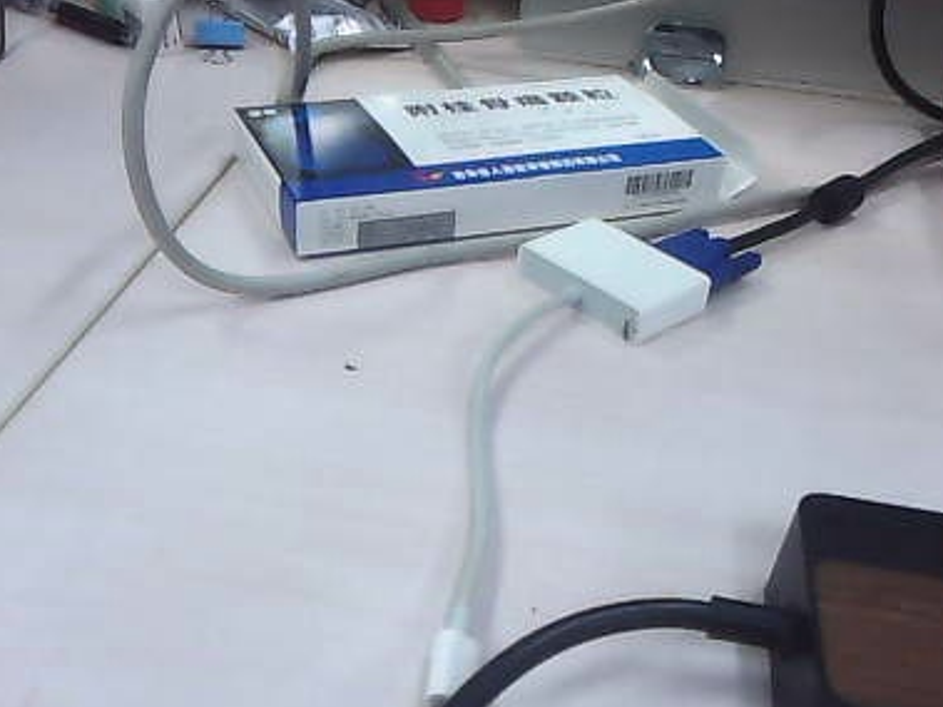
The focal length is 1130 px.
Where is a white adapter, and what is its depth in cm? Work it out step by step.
Location: (635, 290)
Opposite edges: (538, 239), (688, 318)
Span in the image = sqrt((688 - 538)^2 + (318 - 239)^2) = 170 px
Real span: about 6.2 cm
Distance = focal length * real span / span in the image = 1130 * 6.2 / 170 = 41.2 cm
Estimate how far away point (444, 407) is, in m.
0.36
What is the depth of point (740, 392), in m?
0.38
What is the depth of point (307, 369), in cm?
37.0
